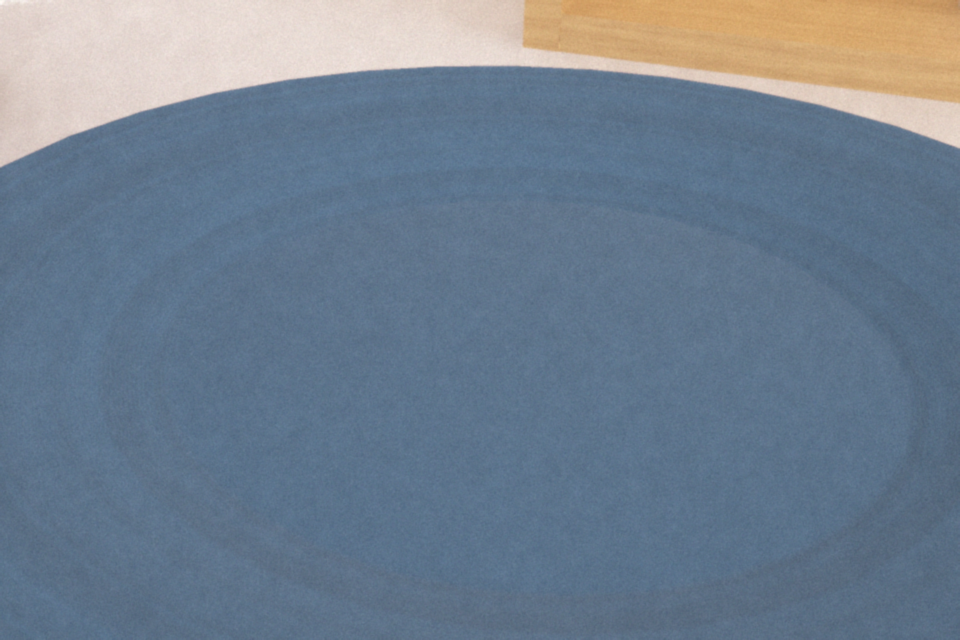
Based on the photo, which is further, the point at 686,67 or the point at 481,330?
the point at 686,67

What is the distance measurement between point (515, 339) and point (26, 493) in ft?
0.315

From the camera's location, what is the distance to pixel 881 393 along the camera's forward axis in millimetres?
211

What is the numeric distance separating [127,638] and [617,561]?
70mm

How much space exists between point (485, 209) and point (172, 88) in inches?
5.40

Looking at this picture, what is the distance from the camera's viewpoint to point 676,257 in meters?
0.258

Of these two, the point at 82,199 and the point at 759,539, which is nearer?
the point at 759,539

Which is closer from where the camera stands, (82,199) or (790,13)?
(82,199)

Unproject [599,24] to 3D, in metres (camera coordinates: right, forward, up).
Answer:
(0.041, 0.398, 0.102)

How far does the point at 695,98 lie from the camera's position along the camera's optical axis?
30.5cm

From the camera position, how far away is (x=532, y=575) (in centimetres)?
16.6

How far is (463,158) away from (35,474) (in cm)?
15.2

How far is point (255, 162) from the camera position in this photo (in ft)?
0.908

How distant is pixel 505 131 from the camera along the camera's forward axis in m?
0.300

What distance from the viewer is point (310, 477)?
185mm

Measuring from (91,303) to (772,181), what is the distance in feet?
0.522

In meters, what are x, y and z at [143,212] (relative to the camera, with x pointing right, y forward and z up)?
(-0.073, 0.251, 0.023)

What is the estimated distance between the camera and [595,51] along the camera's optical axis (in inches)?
15.87

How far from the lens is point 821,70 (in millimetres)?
380

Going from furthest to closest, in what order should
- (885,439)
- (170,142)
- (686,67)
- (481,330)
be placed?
(686,67) > (170,142) > (481,330) > (885,439)

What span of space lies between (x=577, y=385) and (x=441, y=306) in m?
0.038

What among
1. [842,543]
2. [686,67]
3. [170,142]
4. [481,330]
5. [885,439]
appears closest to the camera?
[842,543]

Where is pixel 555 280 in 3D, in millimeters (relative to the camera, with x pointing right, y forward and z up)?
(16, 247, 8)
